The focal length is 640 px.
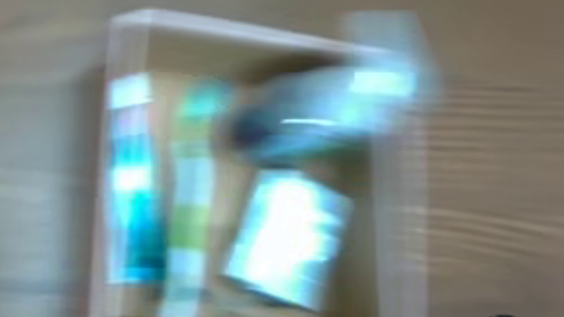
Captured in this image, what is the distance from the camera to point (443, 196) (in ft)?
1.87

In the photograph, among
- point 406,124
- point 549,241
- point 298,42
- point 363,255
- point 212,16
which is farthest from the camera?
point 549,241

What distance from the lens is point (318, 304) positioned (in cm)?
49.5

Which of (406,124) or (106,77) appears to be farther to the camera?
(406,124)

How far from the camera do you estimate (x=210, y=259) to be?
470 millimetres

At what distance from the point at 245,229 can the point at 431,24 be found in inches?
10.38

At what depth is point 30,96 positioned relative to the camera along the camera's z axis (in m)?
0.43

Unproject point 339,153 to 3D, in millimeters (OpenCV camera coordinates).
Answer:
(40, -4, 485)

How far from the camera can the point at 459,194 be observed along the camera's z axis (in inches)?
22.68

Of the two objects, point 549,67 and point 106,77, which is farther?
point 549,67

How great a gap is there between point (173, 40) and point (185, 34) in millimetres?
13

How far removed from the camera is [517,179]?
605 millimetres

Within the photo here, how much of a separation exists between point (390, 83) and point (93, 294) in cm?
24.2

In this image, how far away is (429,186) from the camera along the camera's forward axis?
56.5 cm

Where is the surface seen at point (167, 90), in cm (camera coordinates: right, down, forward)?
(-8.8, -5.1, 47.7)

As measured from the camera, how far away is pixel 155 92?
47.3 centimetres

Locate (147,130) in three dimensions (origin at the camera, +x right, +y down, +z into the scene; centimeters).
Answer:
(-10.1, -2.1, 46.6)

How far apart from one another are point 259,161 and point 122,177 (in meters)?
0.10

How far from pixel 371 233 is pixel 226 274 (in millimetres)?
107

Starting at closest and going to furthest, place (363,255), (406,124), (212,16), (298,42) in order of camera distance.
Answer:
1. (298,42)
2. (363,255)
3. (212,16)
4. (406,124)

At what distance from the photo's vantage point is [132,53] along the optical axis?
44.3 cm

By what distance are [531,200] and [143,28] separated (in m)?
0.39

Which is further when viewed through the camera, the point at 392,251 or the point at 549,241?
the point at 549,241
